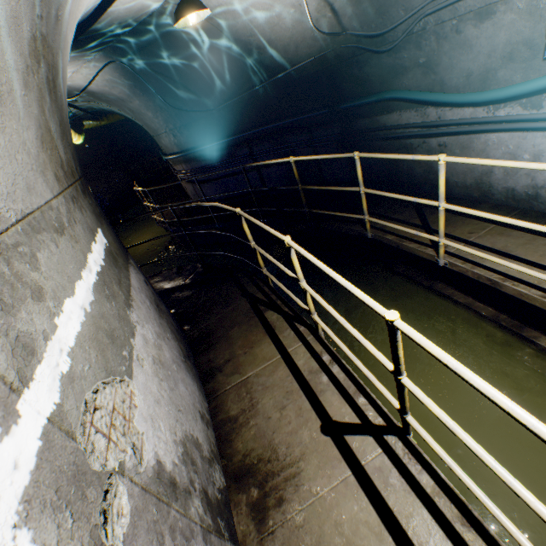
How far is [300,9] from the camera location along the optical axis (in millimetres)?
4000

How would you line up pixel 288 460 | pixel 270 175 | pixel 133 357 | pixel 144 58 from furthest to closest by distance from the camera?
pixel 270 175
pixel 144 58
pixel 288 460
pixel 133 357

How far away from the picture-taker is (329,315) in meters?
4.58

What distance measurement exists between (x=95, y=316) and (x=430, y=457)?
125 inches

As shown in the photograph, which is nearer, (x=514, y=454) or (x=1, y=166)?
(x=1, y=166)

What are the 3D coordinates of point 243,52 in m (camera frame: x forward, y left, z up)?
(5.08, 0.55, 4.11)

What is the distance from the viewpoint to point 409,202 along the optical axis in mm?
4664

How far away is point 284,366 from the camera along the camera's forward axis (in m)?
2.86

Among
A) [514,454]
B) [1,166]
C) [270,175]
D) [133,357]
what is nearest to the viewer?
[1,166]

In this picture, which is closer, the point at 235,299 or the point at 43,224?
the point at 43,224

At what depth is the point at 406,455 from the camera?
1.92m

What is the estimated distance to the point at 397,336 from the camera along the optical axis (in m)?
1.42

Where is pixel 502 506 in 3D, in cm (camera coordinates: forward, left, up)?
(226, -190, -193)

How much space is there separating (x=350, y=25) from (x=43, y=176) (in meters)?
4.46

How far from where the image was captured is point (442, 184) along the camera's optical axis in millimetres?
2820

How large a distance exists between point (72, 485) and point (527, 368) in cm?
396

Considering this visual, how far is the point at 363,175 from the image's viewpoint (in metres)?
5.49

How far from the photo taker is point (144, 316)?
2.37 meters

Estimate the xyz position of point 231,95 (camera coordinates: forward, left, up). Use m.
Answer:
(5.98, 0.91, 3.88)

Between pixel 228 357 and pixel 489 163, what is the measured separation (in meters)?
3.18

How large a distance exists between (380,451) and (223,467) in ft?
4.18

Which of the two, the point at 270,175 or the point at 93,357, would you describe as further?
the point at 270,175

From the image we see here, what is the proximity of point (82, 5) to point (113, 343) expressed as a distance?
3159 mm
